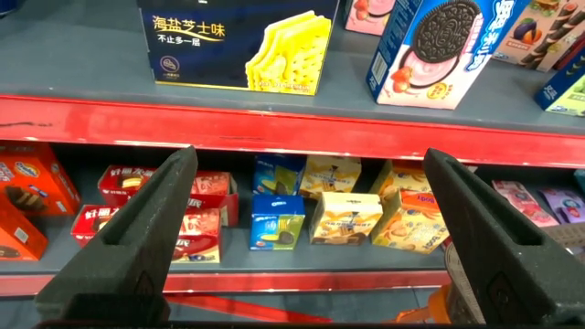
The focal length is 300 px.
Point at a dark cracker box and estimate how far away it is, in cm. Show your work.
Pixel: (237, 41)
Opposite edges: (148, 47), (327, 47)
Apparent size = 327 - 148 = 179 px
Real size: about 14.7 cm
Distance from the camera = focal length * real size / apparent size = 300 * 14.7 / 179 = 24.6 cm
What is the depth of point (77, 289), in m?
0.064
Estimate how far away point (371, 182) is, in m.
0.729
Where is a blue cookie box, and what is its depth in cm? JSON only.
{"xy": [439, 46], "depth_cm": 25.6}
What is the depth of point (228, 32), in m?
0.234
